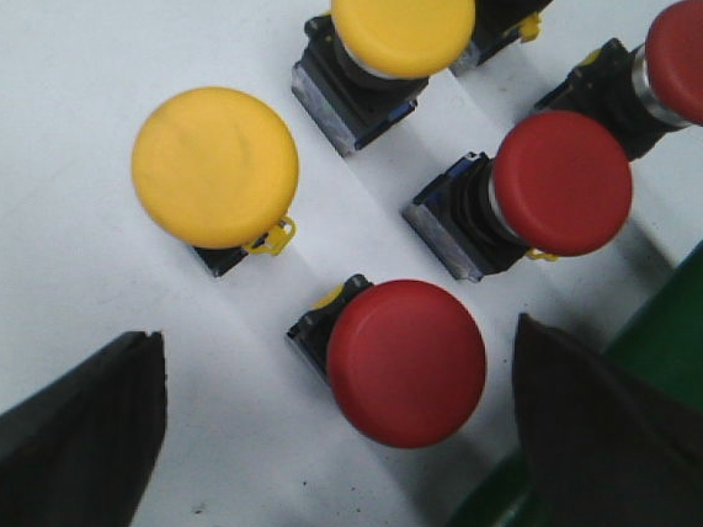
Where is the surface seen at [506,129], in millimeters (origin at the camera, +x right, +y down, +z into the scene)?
(61, -53, 238)

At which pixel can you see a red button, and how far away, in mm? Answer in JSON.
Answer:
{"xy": [406, 361], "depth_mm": 141}

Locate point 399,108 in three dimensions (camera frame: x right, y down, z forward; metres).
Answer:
(0.016, -0.050, 0.195)

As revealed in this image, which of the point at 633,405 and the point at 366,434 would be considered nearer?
the point at 633,405

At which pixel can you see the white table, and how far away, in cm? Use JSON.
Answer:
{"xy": [42, 72], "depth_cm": 20.1}

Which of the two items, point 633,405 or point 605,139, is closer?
point 633,405

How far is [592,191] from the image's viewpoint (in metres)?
0.157

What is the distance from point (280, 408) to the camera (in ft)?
0.682

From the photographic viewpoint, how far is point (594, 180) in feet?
0.516

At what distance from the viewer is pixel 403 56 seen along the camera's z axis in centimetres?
14.9

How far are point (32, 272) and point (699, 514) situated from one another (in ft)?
0.624

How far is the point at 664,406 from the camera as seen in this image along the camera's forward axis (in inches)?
3.30

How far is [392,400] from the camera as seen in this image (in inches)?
5.49

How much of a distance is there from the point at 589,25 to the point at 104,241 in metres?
0.210

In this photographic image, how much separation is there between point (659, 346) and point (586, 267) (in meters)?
0.077

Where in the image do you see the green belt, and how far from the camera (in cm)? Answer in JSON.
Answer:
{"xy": [671, 330], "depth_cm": 16.7}

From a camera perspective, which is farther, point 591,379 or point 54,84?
point 54,84

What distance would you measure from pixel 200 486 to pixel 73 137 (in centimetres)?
12.3

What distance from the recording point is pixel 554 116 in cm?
15.8

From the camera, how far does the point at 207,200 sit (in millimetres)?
135
